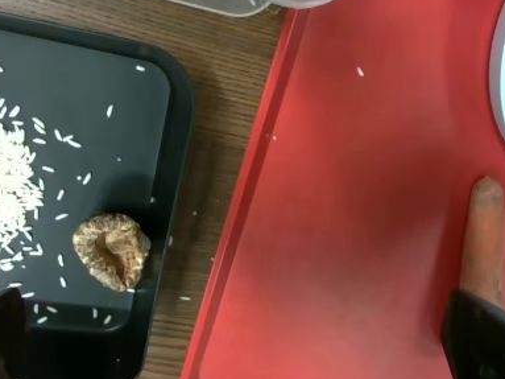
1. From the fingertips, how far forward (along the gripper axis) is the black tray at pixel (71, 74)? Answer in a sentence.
It's 0.141 m.
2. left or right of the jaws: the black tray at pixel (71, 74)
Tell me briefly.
My answer: left.
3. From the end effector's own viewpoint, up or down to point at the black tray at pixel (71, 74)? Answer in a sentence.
Go up to aim at the black tray at pixel (71, 74).
